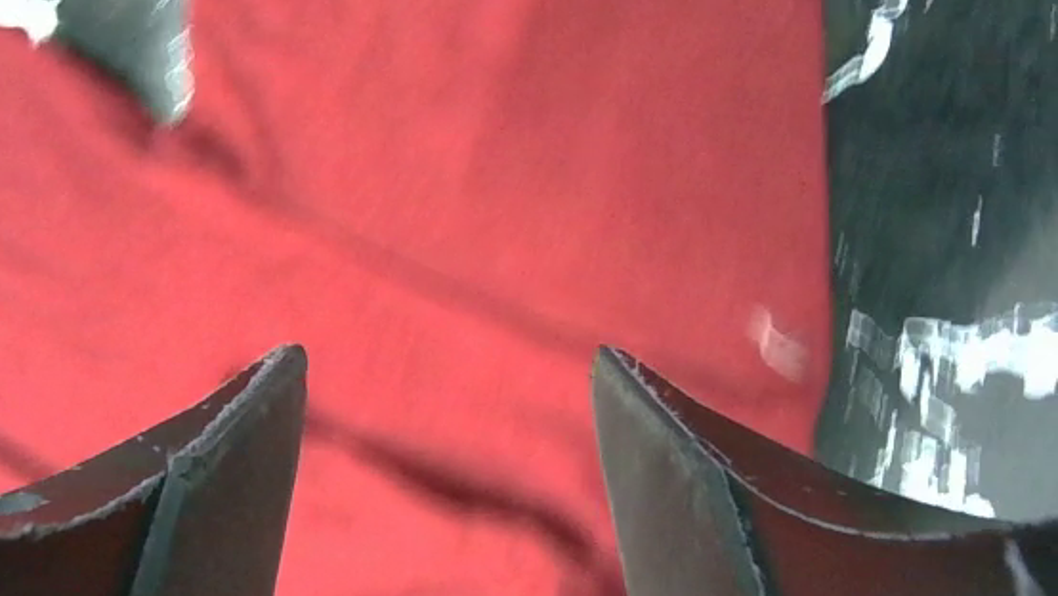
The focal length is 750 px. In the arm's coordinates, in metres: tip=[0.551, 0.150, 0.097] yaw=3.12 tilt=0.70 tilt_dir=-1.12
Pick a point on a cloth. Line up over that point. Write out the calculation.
Cloth: pixel (505, 132)
Going straight down, the gripper lands at: (548, 260)
Error right in the image ≈ -0.014 m
Error up in the image ≈ 0.038 m
Image right, in the arm's axes = (cos(yaw), sin(yaw)) = (cos(3.12), sin(3.12)) = (-1.000, 0.022)
Image up, in the arm's axes = (-sin(yaw), cos(yaw)) = (-0.022, -1.000)
Move = error right × image right + error up × image up = -0.014 × (-1.000, 0.022) + 0.038 × (-0.022, -1.000) = (0.013, -0.038) m
Target = tip + move = (0.551, 0.150) + (0.013, -0.038) = (0.564, 0.112) m
Length of the move = √(0.013² + (-0.038)²) = 0.040 m
Lined up before moving (within 0.02 m)? 0.040 ≥ 0.02, so no
